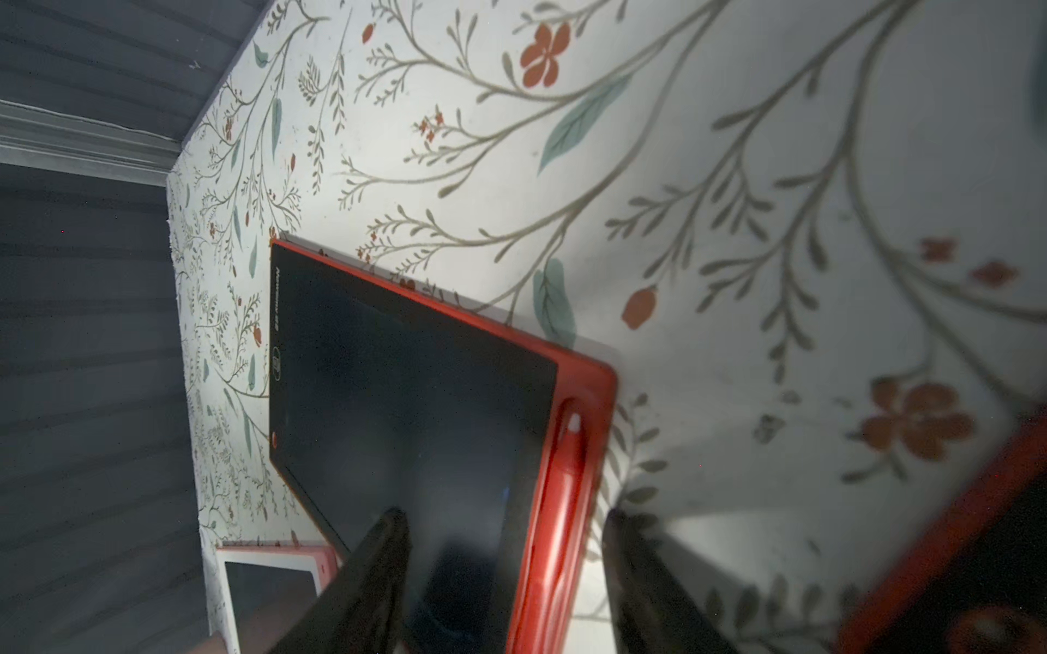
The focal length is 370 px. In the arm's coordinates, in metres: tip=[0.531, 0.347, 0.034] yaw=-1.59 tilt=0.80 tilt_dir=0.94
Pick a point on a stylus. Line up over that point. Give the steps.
Stylus: pixel (569, 455)
Where the gripper would land: (532, 514)
Error right in the picture ~ 0.013 m
Error up in the picture ~ 0.018 m
Picture right, in the arm's axes = (cos(yaw), sin(yaw)) = (cos(-1.59), sin(-1.59)) = (-0.019, -1.000)
Picture up, in the arm's axes = (-sin(yaw), cos(yaw)) = (1.000, -0.019)
Move = error right * picture right + error up * picture up = 0.013 * (-0.019, -1.000) + 0.018 * (1.000, -0.019) = (0.018, -0.013) m
New position = tip + move = (0.531, 0.347) + (0.018, -0.013) = (0.549, 0.334) m
Distance to move = sqrt(0.018**2 + (-0.013)**2) = 0.022 m
Lined up already (within 0.02 m)? 0.022 >= 0.02, so no
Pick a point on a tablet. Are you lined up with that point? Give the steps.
Tablet: pixel (434, 414)
Where the gripper would land: (532, 514)
Error right in the picture ~ -0.043 m
Error up in the picture ~ 0.018 m
Picture right, in the arm's axes = (cos(yaw), sin(yaw)) = (cos(-1.59), sin(-1.59)) = (-0.019, -1.000)
Picture up, in the arm's axes = (-sin(yaw), cos(yaw)) = (1.000, -0.019)
Move = error right * picture right + error up * picture up = -0.043 * (-0.019, -1.000) + 0.018 * (1.000, -0.019) = (0.019, 0.043) m
New position = tip + move = (0.531, 0.347) + (0.019, 0.043) = (0.550, 0.390) m
Distance to move = sqrt(0.019**2 + 0.043**2) = 0.047 m
Lined up (within 0.02 m)? 0.047 >= 0.02, so no
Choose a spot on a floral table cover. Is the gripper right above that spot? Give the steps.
Floral table cover: pixel (736, 194)
Where the gripper would land: (532, 514)
Error right in the picture ~ 0.048 m
Error up in the picture ~ 0.074 m
Picture right, in the arm's axes = (cos(yaw), sin(yaw)) = (cos(-1.59), sin(-1.59)) = (-0.019, -1.000)
Picture up, in the arm's axes = (-sin(yaw), cos(yaw)) = (1.000, -0.019)
Move = error right * picture right + error up * picture up = 0.048 * (-0.019, -1.000) + 0.074 * (1.000, -0.019) = (0.073, -0.049) m
New position = tip + move = (0.531, 0.347) + (0.073, -0.049) = (0.604, 0.298) m
Distance to move = sqrt(0.073**2 + (-0.049)**2) = 0.088 m
Lined up (within 0.02 m)? 0.088 >= 0.02, so no
